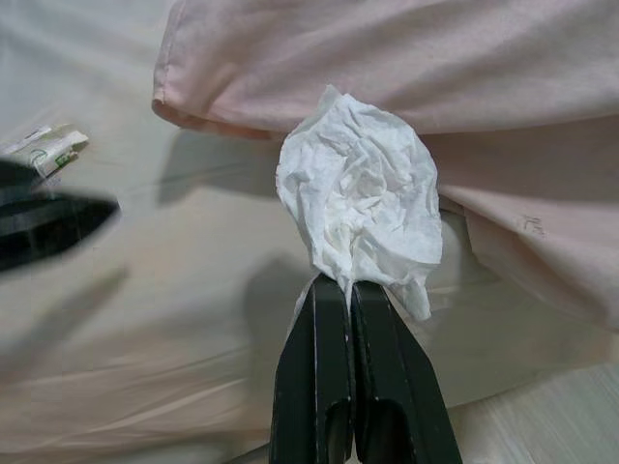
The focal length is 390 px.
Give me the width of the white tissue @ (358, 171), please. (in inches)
1.8 in.
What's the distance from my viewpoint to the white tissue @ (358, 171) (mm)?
114 mm.
